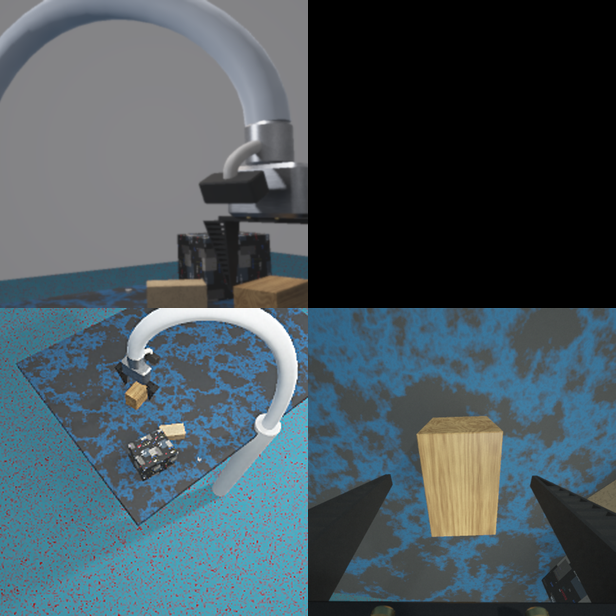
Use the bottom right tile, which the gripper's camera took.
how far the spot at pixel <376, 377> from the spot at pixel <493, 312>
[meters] roughly 0.102 meters
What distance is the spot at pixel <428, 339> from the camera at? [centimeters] roughly 12.2 centimeters
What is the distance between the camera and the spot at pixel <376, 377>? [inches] roughly 5.2 inches
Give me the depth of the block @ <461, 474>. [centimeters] roughly 10.0 centimeters
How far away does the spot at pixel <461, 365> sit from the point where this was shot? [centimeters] roughly 12.9 centimeters
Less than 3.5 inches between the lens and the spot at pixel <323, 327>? no
